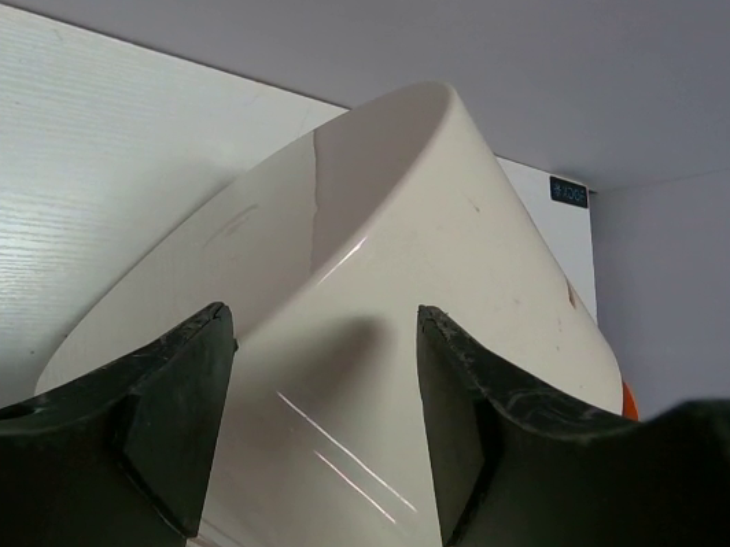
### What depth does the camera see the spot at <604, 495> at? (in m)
0.050 m

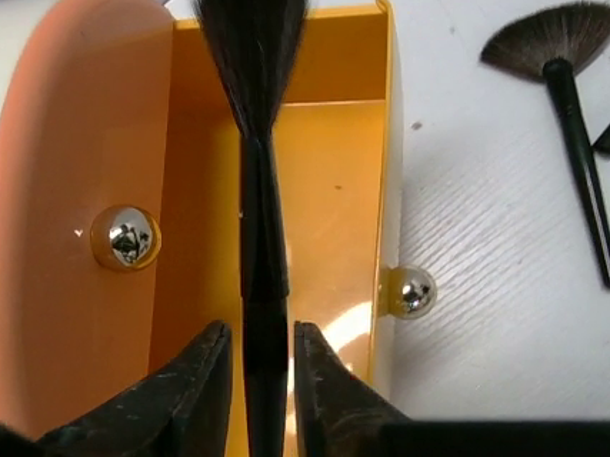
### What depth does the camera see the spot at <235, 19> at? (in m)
0.118 m

